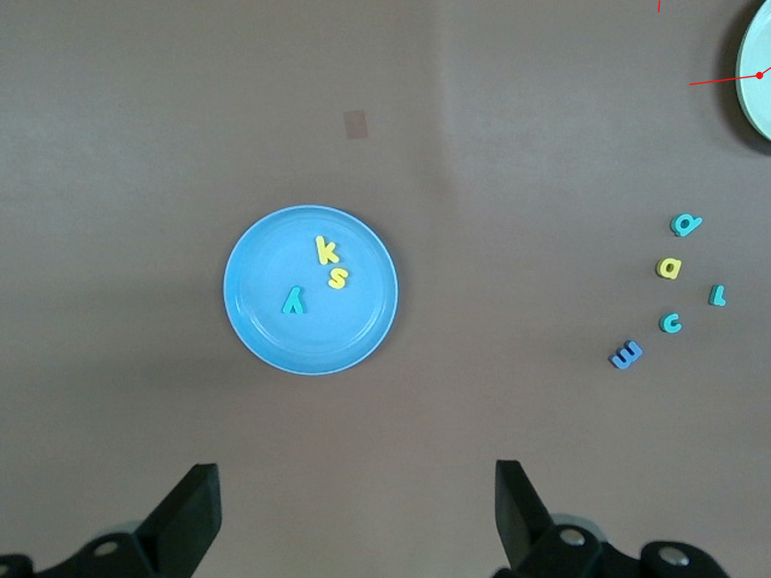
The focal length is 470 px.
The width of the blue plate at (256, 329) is 0.199 meters.
